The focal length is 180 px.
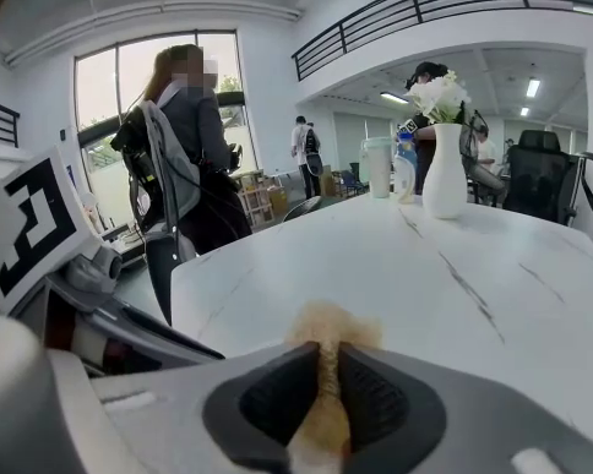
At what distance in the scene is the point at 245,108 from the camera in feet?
12.551

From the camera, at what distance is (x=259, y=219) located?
11.566 feet

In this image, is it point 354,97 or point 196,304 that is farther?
point 354,97

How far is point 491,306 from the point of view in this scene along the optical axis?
0.117m

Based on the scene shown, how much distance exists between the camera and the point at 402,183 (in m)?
0.449

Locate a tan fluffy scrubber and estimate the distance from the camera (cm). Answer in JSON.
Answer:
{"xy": [330, 337], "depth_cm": 10.2}

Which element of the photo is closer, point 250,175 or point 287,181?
point 250,175

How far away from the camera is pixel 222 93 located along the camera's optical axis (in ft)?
11.656

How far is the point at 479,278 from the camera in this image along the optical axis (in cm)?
15.5

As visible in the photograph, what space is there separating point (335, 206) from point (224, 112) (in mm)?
4582

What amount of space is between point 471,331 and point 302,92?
5.081m

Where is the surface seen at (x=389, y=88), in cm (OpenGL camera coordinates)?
(204.2, 364.4, -344.2)

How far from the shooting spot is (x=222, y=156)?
633mm

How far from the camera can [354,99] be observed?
4.313 meters

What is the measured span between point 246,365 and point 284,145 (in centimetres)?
468.9

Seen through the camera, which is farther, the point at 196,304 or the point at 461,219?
the point at 461,219

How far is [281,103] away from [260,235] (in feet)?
15.340

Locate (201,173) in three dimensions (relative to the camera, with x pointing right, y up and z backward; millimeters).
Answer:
(-334, 222, -616)
